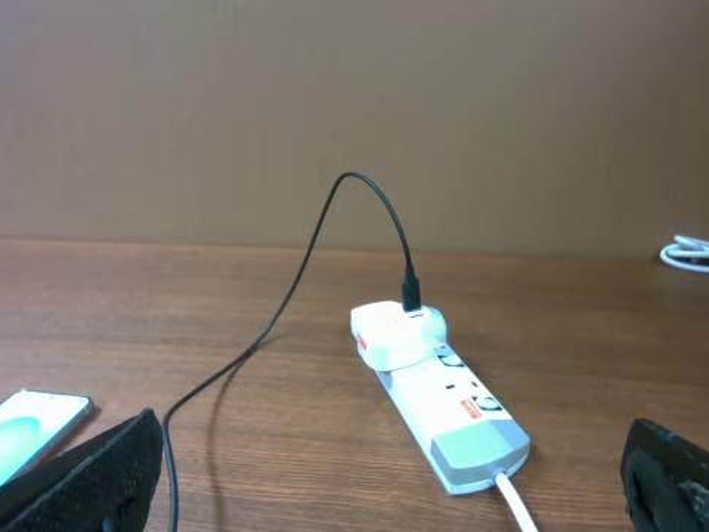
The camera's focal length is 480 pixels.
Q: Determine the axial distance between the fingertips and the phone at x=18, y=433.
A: approx. 18.0 cm
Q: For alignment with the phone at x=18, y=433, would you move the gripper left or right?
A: left
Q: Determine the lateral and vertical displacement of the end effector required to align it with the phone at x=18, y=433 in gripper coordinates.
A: left by 26.4 cm and down by 17.5 cm
